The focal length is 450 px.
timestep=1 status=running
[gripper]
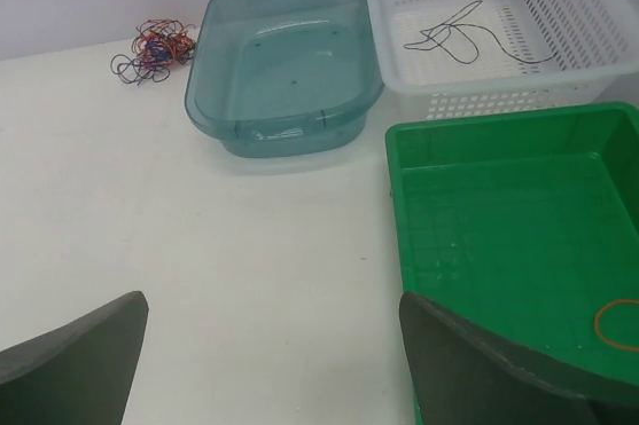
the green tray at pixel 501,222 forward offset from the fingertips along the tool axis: 24.8 centimetres.
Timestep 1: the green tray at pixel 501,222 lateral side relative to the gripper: Right.
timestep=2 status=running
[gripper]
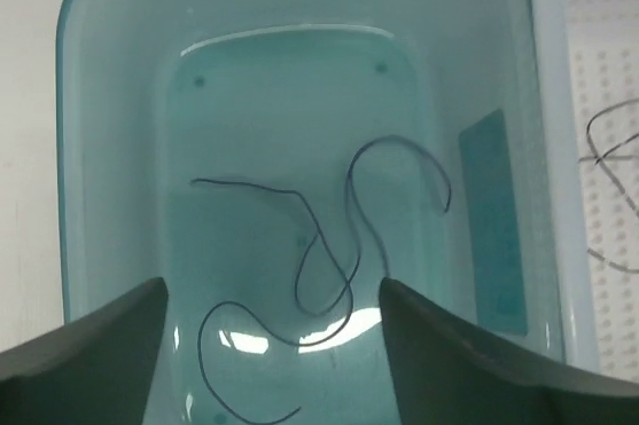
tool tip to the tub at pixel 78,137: 16.2 centimetres.
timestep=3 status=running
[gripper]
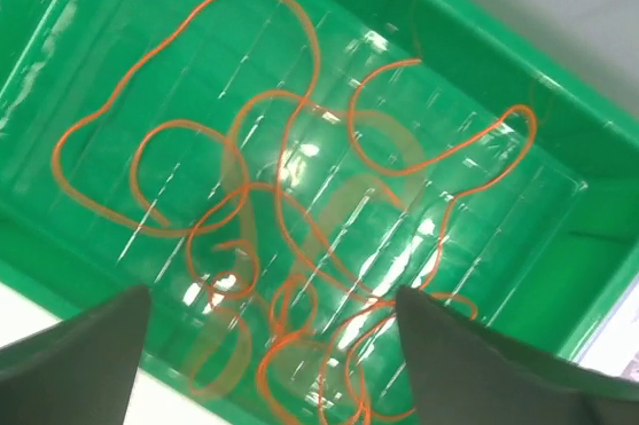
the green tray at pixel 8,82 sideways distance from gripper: Left: 16.7 centimetres.
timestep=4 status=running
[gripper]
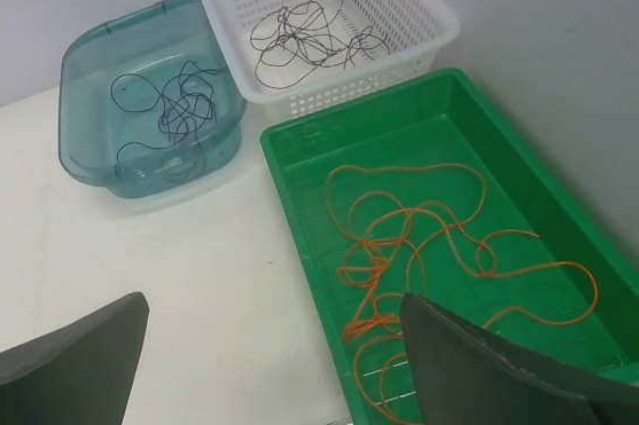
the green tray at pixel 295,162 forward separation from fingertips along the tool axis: 36.4 centimetres.
